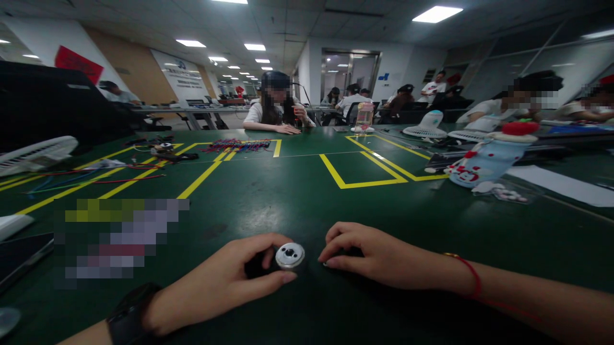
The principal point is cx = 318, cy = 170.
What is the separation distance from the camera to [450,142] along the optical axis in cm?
66.6

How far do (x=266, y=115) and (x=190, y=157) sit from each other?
29.09 inches

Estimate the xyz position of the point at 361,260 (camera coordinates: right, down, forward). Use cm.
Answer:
(5.0, 13.7, 17.1)

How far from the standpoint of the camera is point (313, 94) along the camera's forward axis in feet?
15.638

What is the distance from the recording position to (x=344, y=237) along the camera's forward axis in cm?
19.4

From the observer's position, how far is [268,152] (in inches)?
24.21

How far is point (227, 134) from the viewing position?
3130mm

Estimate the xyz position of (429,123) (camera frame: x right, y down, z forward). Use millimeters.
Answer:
(615, -349, 817)

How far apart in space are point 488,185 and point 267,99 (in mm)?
1266

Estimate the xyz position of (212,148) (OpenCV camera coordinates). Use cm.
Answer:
(-45.3, -13.0, 63.9)

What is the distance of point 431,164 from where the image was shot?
0.463 metres

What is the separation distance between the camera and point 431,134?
0.812m

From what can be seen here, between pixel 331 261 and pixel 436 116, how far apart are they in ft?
3.315

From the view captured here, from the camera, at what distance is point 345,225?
21.8cm

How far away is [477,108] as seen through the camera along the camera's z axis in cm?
127.7
